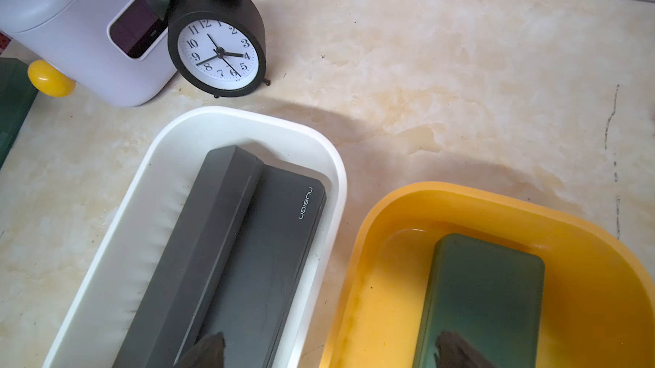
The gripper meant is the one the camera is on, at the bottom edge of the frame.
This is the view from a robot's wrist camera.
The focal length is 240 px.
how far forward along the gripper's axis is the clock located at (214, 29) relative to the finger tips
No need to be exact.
approx. 8 inches
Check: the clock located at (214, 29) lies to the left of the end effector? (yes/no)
yes
